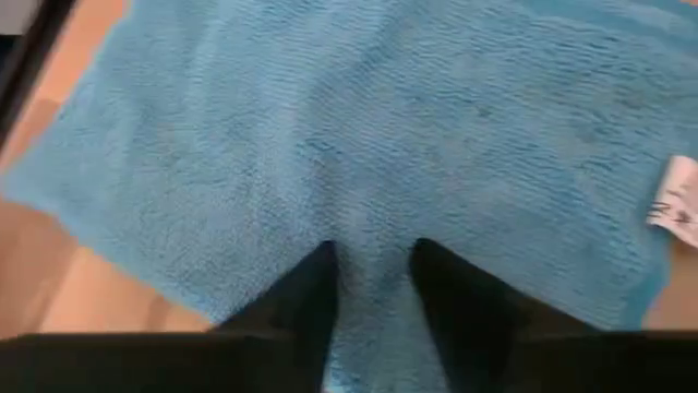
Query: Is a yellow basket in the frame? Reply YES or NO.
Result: NO.
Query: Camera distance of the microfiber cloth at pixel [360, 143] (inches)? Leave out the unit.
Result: 4.5
